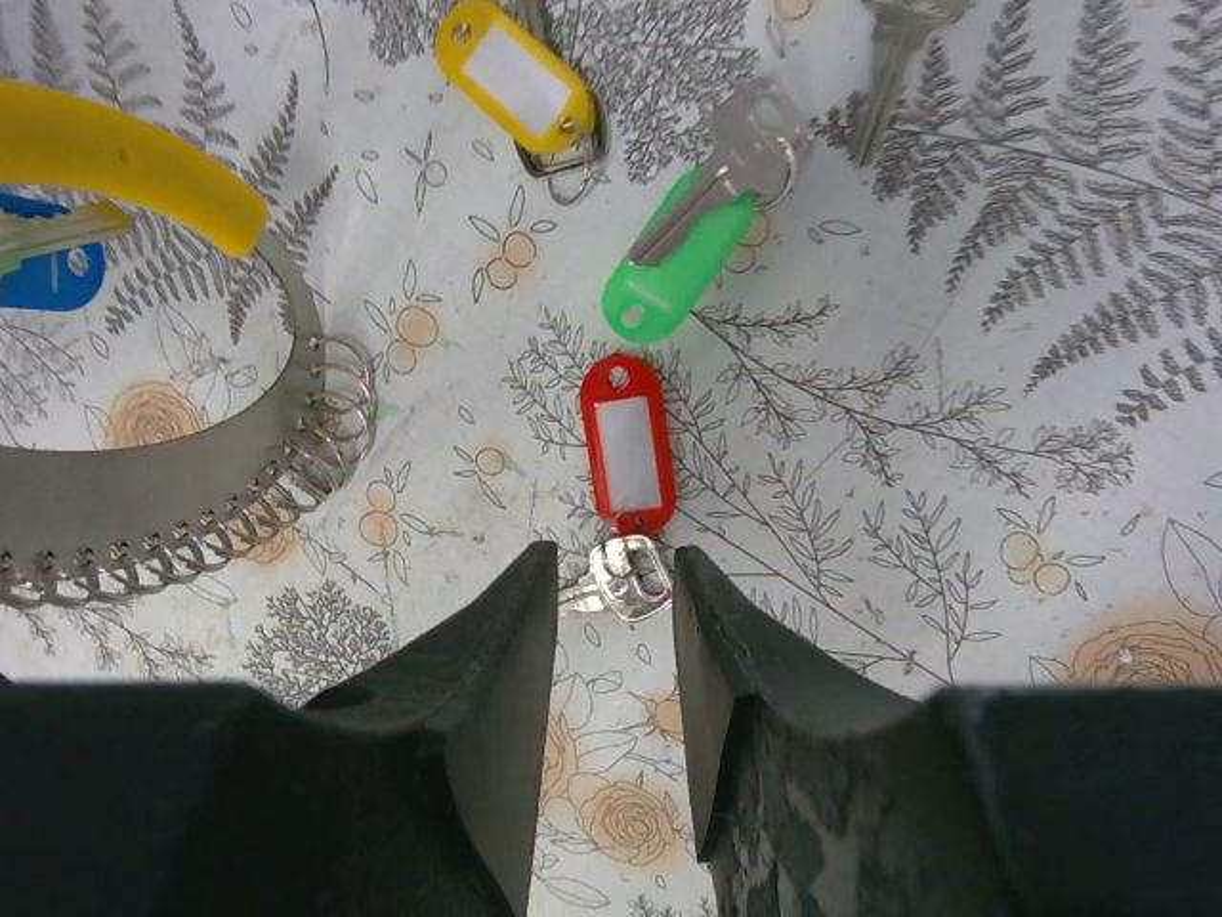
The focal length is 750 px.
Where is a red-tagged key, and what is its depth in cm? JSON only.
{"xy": [621, 390], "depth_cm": 19.7}
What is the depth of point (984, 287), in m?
0.176
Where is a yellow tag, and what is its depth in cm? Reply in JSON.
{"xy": [510, 75], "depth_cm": 18.7}
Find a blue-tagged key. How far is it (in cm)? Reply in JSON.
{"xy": [52, 258], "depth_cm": 14.5}
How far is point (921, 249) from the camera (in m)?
0.178
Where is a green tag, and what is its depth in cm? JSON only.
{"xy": [646, 297], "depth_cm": 18.3}
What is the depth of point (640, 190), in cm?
18.9
